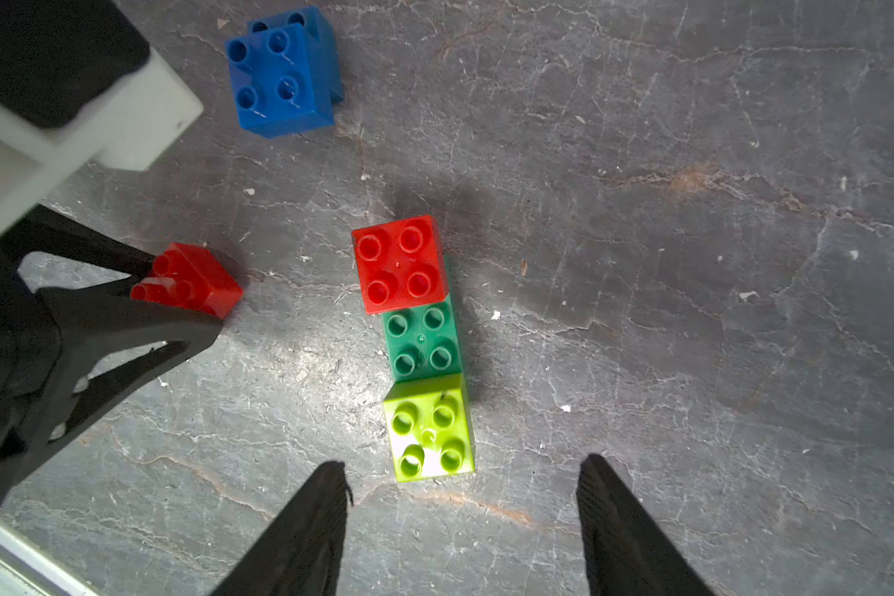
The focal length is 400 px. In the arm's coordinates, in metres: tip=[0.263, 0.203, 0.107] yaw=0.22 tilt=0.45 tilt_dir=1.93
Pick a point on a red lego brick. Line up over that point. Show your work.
Red lego brick: pixel (397, 250)
Going straight down, the gripper lands at: (470, 404)
Error right in the picture ≈ -0.027 m
Error up in the picture ≈ 0.056 m
Picture right, in the arm's axes = (cos(yaw), sin(yaw)) = (cos(0.22), sin(0.22)) = (0.976, 0.218)
Picture up, in the arm's axes = (-sin(yaw), cos(yaw)) = (-0.218, 0.976)
Move = error right × picture right + error up × picture up = -0.027 × (0.976, 0.218) + 0.056 × (-0.218, 0.976) = (-0.039, 0.049) m
New position = tip + move = (0.263, 0.203) + (-0.039, 0.049) = (0.224, 0.252) m
Length of the move = √((-0.039)² + 0.049²) = 0.063 m
Lined up to begin with (within 0.02 m)? 0.063 ≥ 0.02, so no
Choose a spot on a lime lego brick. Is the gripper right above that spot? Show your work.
Lime lego brick: pixel (425, 405)
Going straight down, the gripper lands at: (470, 404)
Error right in the picture ≈ -0.017 m
Error up in the picture ≈ 0.000 m
Picture right, in the arm's axes = (cos(yaw), sin(yaw)) = (cos(0.22), sin(0.22)) = (0.976, 0.218)
Picture up, in the arm's axes = (-sin(yaw), cos(yaw)) = (-0.218, 0.976)
Move = error right × picture right + error up × picture up = -0.017 × (0.976, 0.218) + 0.000 × (-0.218, 0.976) = (-0.017, -0.004) m
New position = tip + move = (0.263, 0.203) + (-0.017, -0.004) = (0.246, 0.199) m
Length of the move = √((-0.017)² + (-0.004)²) = 0.017 m
Lined up (within 0.02 m)? 0.017 < 0.02, so yes
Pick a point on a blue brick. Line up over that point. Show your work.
Blue brick: pixel (283, 60)
Going straight down, the gripper lands at: (470, 404)
Error right in the picture ≈ -0.071 m
Error up in the picture ≈ 0.122 m
Picture right, in the arm's axes = (cos(yaw), sin(yaw)) = (cos(0.22), sin(0.22)) = (0.976, 0.218)
Picture up, in the arm's axes = (-sin(yaw), cos(yaw)) = (-0.218, 0.976)
Move = error right × picture right + error up × picture up = -0.071 × (0.976, 0.218) + 0.122 × (-0.218, 0.976) = (-0.096, 0.104) m
New position = tip + move = (0.263, 0.203) + (-0.096, 0.104) = (0.167, 0.307) m
Length of the move = √((-0.096)² + 0.104²) = 0.142 m
Lined up to begin with (within 0.02 m)? 0.142 ≥ 0.02, so no
